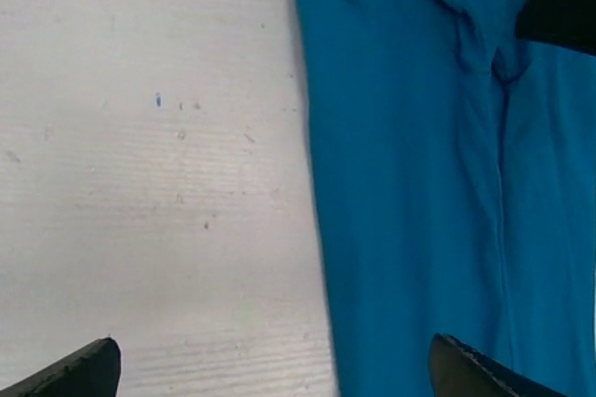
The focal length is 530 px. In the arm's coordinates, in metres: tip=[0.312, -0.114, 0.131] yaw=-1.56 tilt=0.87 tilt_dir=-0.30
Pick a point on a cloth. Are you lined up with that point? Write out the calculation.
Cloth: at (456, 129)
Spot straight below the gripper: (198, 299)
Error right in the image ~ 0.146 m
Error up in the image ~ 0.094 m
Image right, in the arm's axes = (cos(yaw), sin(yaw)) = (cos(-1.56), sin(-1.56)) = (0.011, -1.000)
Image up, in the arm's axes = (-sin(yaw), cos(yaw)) = (1.000, 0.011)
Move = error right * image right + error up * image up = 0.146 * (0.011, -1.000) + 0.094 * (1.000, 0.011) = (0.096, -0.145) m
Goal = tip + move = (0.312, -0.114) + (0.096, -0.145) = (0.408, -0.259) m
Length of the move = sqrt(0.096**2 + (-0.145)**2) = 0.174 m
Lined up (within 0.02 m)? 0.174 >= 0.02, so no
